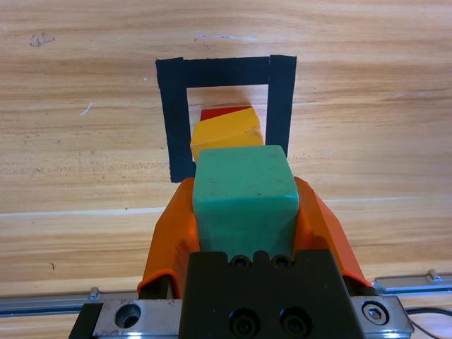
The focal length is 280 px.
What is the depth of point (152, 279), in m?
0.082
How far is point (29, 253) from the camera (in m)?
0.282
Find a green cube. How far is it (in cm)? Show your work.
Location: (244, 194)
Endpoints: (193, 205), (299, 200)
Size in pixels = sqrt((299 - 193)^2 + (205 - 200)^2) = 106 px
True size ≈ 3.9 cm
Depth = focal length * true size / size in pixels = 280 * 3.9 / 106 = 10.3 cm
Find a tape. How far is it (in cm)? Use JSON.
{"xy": [226, 70], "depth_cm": 20.5}
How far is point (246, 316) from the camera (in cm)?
6.4
